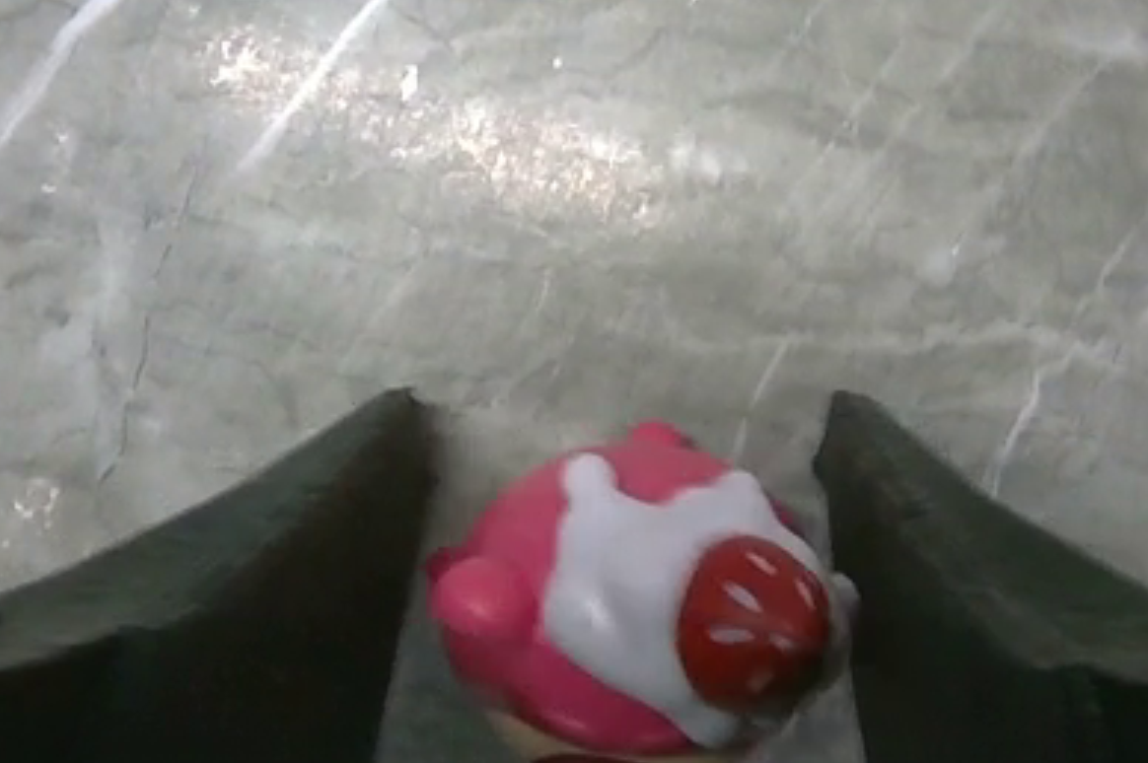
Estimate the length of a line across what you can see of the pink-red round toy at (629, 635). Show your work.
Actual span ≈ 3.7 cm
Edge pixels: (507, 742), (779, 505)
Span in the image = √((779 − 507)² + (742 − 505)²) = 361 px
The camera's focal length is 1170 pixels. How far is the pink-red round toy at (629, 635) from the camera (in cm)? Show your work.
Depth = focal length × actual span ÷ span in the image = 1170 × 3.7 ÷ 361 = 12.0 cm
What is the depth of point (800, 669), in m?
0.11
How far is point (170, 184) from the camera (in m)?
0.16
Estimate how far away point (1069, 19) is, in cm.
15.7
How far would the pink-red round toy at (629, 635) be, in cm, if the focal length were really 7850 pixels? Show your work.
Depth = focal length × actual span ÷ span in the image = 7850 × 3.7 ÷ 361 = 80.5 cm
